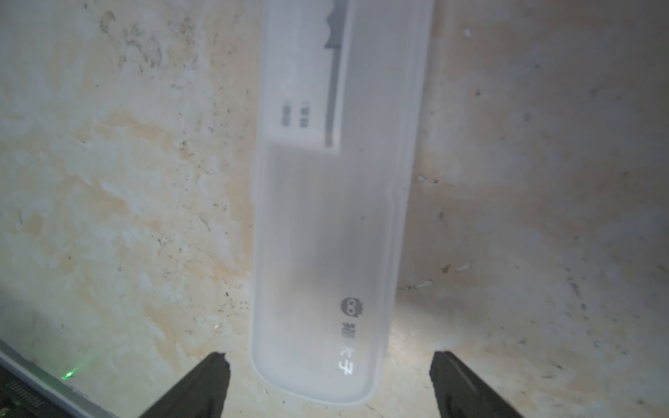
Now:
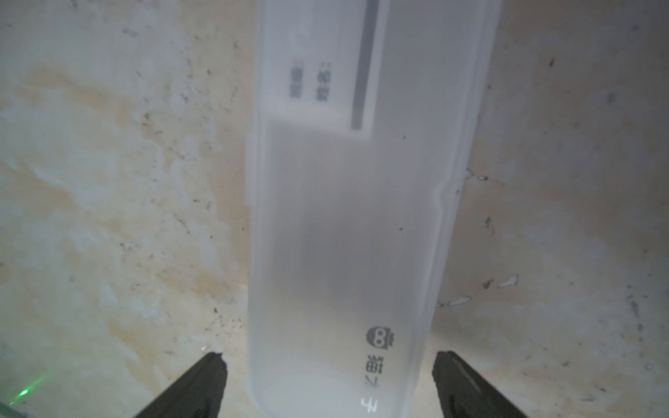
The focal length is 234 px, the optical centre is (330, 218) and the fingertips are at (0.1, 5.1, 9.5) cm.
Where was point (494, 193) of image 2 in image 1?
[444, 193]
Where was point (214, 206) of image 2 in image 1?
[228, 208]
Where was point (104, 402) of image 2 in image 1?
[134, 377]
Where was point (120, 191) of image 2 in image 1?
[161, 198]
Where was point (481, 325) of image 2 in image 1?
[444, 305]
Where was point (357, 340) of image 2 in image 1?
[334, 311]
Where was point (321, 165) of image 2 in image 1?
[304, 174]
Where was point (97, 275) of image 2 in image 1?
[138, 265]
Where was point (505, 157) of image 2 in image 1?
[450, 165]
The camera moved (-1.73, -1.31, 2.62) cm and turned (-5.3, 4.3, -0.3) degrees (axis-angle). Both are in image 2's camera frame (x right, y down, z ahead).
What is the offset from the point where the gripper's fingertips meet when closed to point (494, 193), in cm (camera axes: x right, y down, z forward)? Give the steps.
Match in image 1: (444, 193)
Lens distortion: small
With the camera's turn undone = (444, 193) rotated by (5.3, -4.3, 0.3) degrees = (425, 173)
Disparity in x = 425 − 494 = -69 px
Pixels from centre = 425 − 330 = 95 px
Depth = (focal length × move right − pixels from centre × move ahead) ÷ disparity = (234 × (-1.73) − 95 × 2.62) ÷ (-69) = (-404.82 − 248.9) ÷ (-69) = -653.72 ÷ (-69) = 9.5 cm
Right of the camera = (x − centre x) × depth ÷ focal length = (494 − 330) × 9.5 ÷ 234 = 6.7 cm
Down from the camera = (y − centre y) × depth ÷ focal length = (193 − 218) × 9.5 ÷ 234 = -1.0 cm
From the fingertips = (right, down, depth) − fingertips = (6.7, -1.0, 9.5) − (0.1, 5.1, 9.5) = (6.6, -6.1, 0.0) cm
If I closed now, would that point be between the fingertips? no
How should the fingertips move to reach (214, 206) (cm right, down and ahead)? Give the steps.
Match in image 1: (228, 208)
Lens distortion: small
With the camera's turn undone = (228, 208) rotated by (5.3, -4.3, 0.3) degrees = (205, 185)
Disparity in y = 185 − 206 = -21 px
Pixels from centre = 185 − 218 = -33 px
Depth = (focal length × move down − pixels from centre × move ahead) ÷ disparity = (234 × (-1.31) − (-33) × 2.62) ÷ (-21) = (-306.54 − (-86.46)) ÷ (-21) = -220.08 ÷ (-21) = 10.5 cm
Right of the camera = (x − centre x) × depth ÷ focal length = (214 − 330) × 10.5 ÷ 234 = -5.2 cm
Down from the camera = (y − centre y) × depth ÷ focal length = (206 − 218) × 10.5 ÷ 234 = -0.5 cm
From the fingertips = (right, down, depth) − fingertips = (-5.2, -0.5, 10.5) − (0.1, 5.1, 9.5) = (-5.3, -5.6, 1.0) cm
If I closed now, would that point be between the fingertips? no
